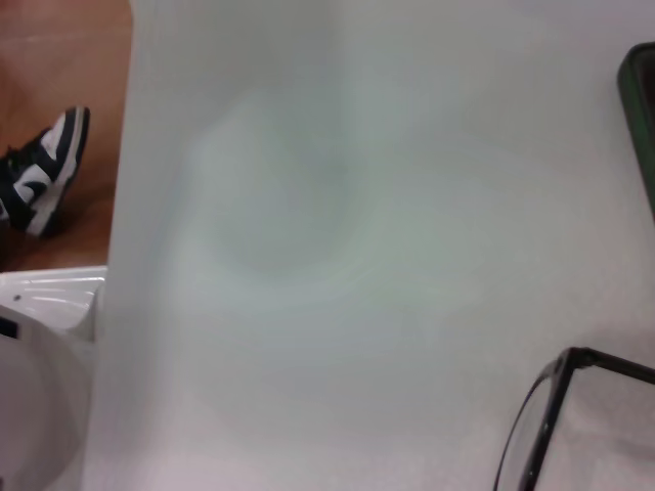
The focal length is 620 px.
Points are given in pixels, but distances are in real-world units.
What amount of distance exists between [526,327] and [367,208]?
9.9cm

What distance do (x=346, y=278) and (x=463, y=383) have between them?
0.076 metres

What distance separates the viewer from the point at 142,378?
309 millimetres

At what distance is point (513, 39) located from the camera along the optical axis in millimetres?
347

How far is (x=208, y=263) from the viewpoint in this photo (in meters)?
0.323

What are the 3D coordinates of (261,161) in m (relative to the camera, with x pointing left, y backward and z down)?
(0.040, -0.339, -0.047)

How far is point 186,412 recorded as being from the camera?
0.989 feet

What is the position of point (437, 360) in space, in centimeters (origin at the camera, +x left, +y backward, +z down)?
(-4.9, -29.8, 5.5)

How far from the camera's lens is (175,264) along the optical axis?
1.064 ft

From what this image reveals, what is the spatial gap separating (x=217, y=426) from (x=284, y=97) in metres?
0.179

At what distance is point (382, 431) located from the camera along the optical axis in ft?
0.954

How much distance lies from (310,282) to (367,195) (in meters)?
0.055

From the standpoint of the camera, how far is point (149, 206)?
1.103 feet

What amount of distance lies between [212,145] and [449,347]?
0.168 m

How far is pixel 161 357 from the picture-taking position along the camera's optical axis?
1.020ft

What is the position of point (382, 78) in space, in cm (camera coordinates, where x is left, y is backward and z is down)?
(-2.7, -34.7, -9.4)

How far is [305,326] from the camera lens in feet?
1.012

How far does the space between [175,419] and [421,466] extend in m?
0.119
